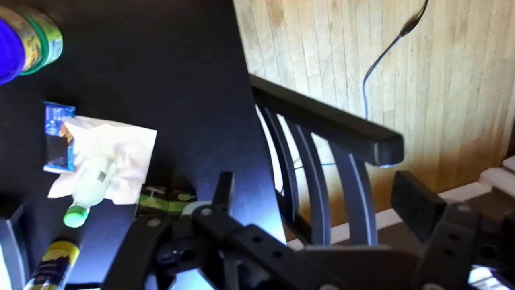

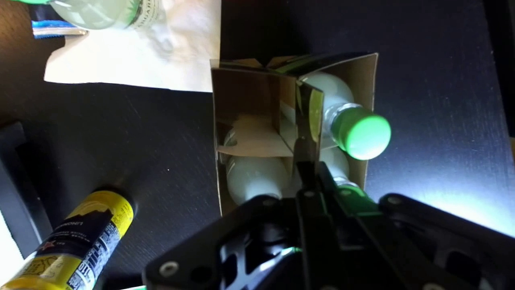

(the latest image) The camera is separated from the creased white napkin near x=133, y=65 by 28.8 centimeters.
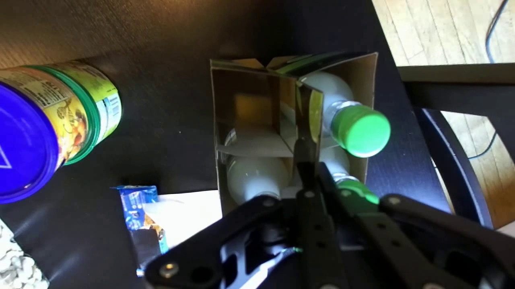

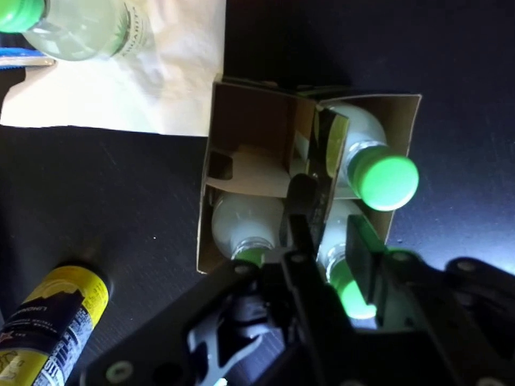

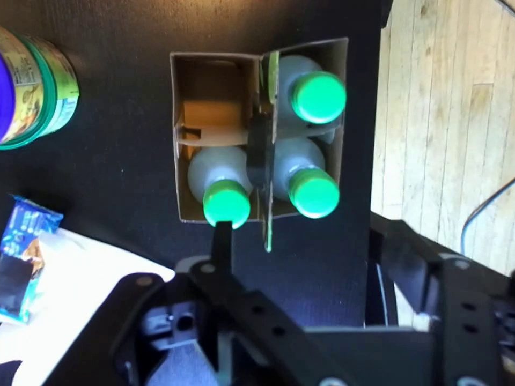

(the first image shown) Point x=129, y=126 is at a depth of 53.4 centimeters.
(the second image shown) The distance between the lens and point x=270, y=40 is 29.6 centimeters.
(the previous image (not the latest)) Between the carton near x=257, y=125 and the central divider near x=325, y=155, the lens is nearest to the central divider.
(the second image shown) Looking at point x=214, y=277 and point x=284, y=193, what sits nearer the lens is point x=214, y=277.
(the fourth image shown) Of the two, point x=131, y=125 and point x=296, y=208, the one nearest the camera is point x=296, y=208.
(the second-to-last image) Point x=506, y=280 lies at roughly 11.3 centimeters from the camera.
